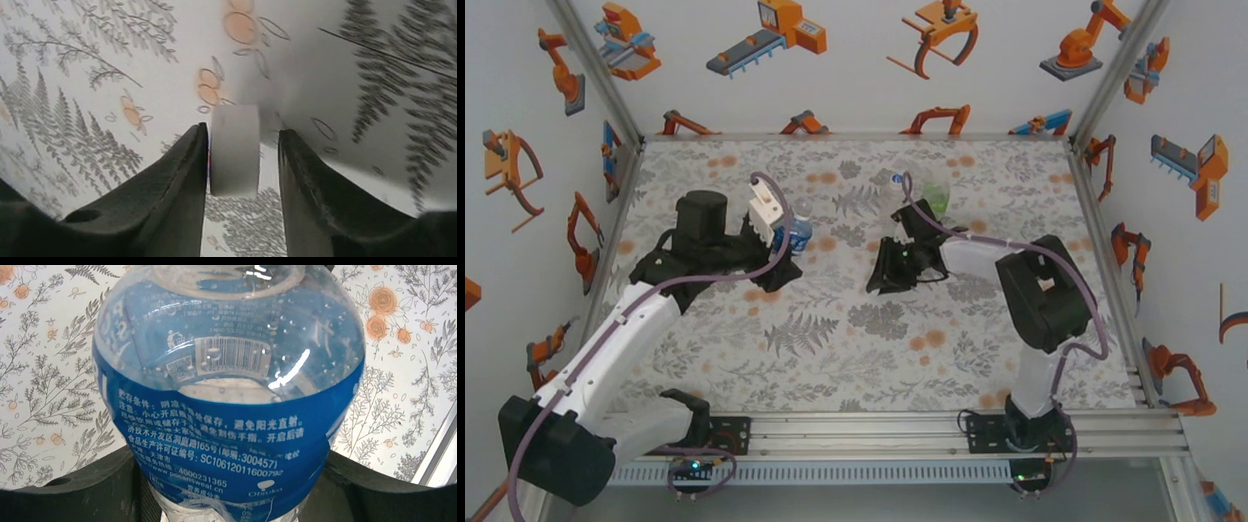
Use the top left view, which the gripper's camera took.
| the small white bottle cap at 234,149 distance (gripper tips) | 0.01 m |
